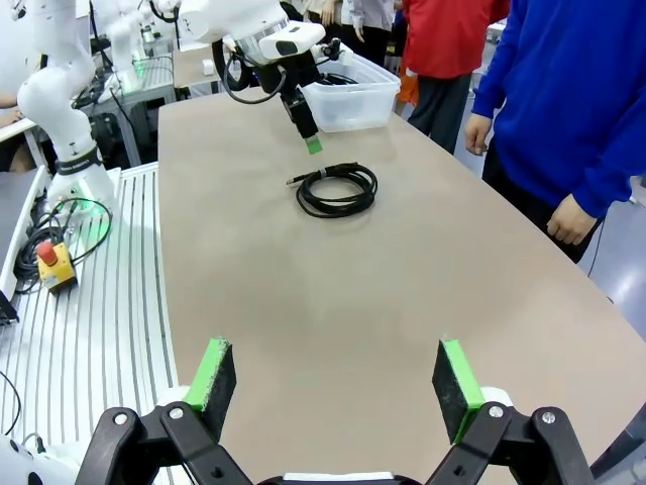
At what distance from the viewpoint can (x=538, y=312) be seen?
1.415 ft

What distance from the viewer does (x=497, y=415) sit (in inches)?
3.73

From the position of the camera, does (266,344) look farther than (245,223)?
No

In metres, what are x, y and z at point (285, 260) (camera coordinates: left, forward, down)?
(0.056, 0.504, 0.014)

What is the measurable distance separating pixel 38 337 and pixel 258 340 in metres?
0.51

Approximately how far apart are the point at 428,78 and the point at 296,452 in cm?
189.3

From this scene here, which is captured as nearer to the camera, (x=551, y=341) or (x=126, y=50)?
(x=551, y=341)

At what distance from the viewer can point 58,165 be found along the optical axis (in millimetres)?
746

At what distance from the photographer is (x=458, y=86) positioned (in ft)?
5.64

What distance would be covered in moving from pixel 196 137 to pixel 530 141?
2.544 feet

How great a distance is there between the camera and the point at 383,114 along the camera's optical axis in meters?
0.80

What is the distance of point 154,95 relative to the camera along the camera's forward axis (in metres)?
1.73

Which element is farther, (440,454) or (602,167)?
(602,167)

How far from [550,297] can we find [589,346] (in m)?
0.09

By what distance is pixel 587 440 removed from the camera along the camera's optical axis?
0.968 ft

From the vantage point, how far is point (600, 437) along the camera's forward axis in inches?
11.58

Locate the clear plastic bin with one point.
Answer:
(354,101)

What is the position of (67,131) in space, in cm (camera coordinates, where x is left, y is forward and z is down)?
(62.1, 69.0, -28.4)

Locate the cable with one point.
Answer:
[338,189]
